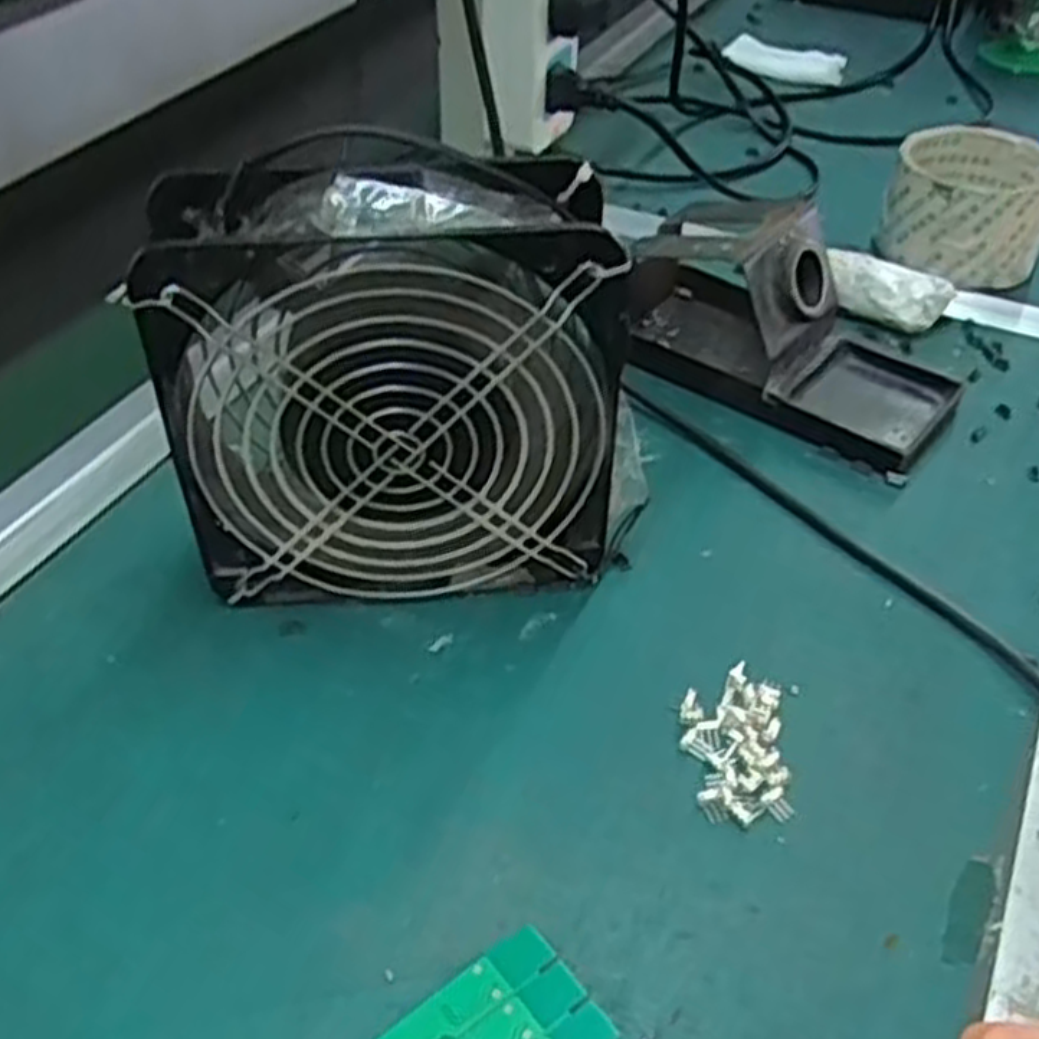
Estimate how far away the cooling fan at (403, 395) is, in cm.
38.2
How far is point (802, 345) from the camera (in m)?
0.465
